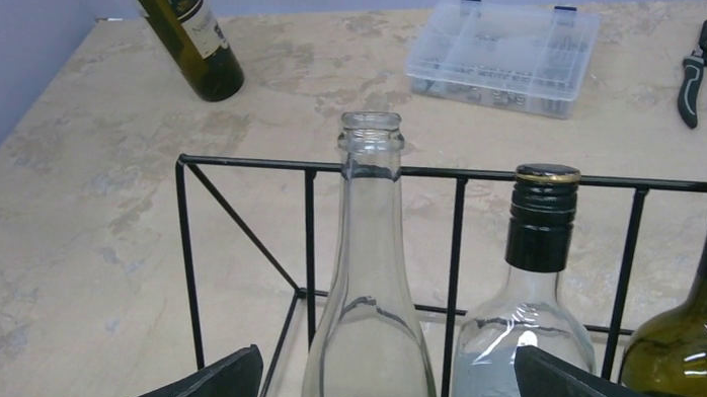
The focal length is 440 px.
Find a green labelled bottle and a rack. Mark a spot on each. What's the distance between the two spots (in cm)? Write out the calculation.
Green labelled bottle: at (182, 21), depth ≈ 50.8 cm
Rack: at (463, 176), depth ≈ 22.4 cm
Offset across the image ≈ 36.1 cm
Depth offset = 50.8 - 22.4 = 28.4 cm
Total distance = sqrt(offset across the image^2 + depth offset^2) = sqrt(36.1^2 + 28.4^2) = 45.9 cm
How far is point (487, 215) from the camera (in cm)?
45.1
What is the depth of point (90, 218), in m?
0.541
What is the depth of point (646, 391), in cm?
20.4
